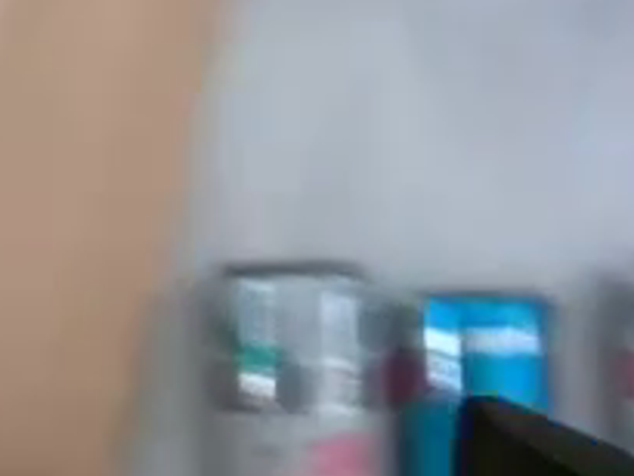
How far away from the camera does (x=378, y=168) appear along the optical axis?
39.4 cm

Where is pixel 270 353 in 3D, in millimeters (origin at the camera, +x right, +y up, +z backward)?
(-16, -36, -319)

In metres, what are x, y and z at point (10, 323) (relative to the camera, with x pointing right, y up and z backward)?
(-0.099, -0.028, -0.314)

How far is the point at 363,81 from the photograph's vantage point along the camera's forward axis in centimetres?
39.6

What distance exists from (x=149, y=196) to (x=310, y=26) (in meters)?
0.10

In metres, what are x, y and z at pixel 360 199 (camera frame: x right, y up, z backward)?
(0.014, 0.014, -0.392)

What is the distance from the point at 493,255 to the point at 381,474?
0.349 feet

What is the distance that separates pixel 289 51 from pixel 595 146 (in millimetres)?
122

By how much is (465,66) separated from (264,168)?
8.6 centimetres

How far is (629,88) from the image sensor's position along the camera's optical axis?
42.1 cm

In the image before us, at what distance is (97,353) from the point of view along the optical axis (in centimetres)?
31.7

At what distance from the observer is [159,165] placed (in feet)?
1.09

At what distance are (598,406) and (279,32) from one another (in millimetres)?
184

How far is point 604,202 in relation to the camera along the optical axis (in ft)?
1.36

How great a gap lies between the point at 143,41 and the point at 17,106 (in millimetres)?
47

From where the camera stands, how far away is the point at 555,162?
0.41m

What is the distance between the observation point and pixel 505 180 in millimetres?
407

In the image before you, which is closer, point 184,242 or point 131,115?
point 131,115

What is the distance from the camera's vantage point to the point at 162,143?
1.090 ft
